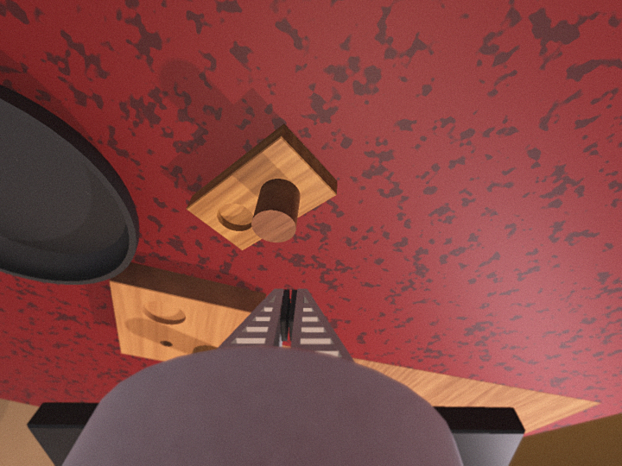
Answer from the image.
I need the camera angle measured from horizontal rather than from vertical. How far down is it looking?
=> 45°.
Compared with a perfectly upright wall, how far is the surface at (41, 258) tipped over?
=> 41°.
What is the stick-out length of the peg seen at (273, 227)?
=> 0.8 inches.
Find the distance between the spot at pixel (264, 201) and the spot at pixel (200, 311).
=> 4.4 inches.
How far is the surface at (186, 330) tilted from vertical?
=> 90°.
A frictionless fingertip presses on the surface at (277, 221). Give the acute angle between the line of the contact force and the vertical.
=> 0°.
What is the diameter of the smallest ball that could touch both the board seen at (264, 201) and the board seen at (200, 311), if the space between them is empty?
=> 1.9 inches.
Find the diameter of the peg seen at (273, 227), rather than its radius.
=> 0.7 inches.
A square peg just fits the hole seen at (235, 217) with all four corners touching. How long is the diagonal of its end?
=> 0.7 inches.
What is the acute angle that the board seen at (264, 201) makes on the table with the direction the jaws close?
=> 39°.
